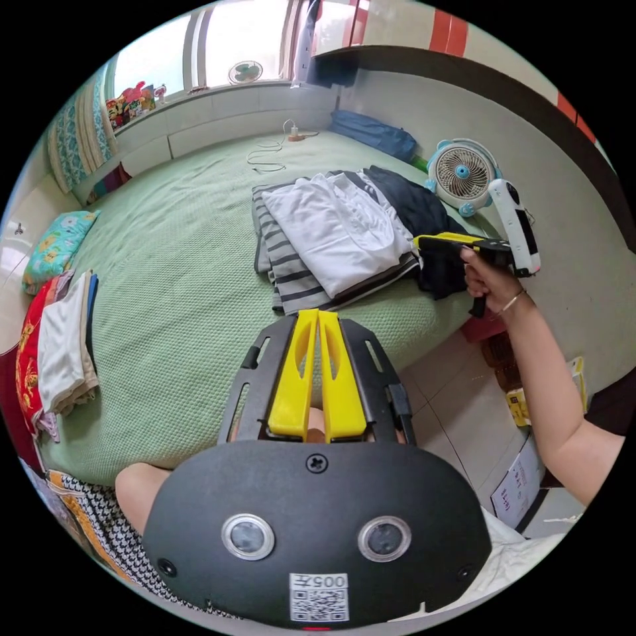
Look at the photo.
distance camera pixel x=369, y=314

14.0 in

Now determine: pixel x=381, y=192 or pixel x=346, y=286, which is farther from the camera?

pixel x=381, y=192

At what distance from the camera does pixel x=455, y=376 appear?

35.8 in

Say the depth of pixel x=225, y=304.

13.8 in

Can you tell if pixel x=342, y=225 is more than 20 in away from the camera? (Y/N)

N

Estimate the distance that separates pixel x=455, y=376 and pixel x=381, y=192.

41.3 in

